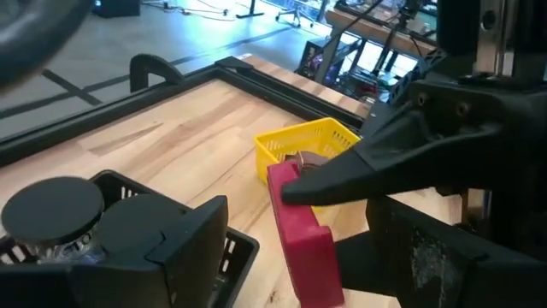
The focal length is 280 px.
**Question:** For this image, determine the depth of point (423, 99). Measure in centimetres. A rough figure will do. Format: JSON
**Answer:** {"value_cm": 11}

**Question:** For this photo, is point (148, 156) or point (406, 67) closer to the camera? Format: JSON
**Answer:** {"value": "point (148, 156)"}

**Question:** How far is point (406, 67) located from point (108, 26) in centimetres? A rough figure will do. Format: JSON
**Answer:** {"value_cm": 323}

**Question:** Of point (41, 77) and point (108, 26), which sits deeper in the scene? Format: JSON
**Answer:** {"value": "point (108, 26)"}

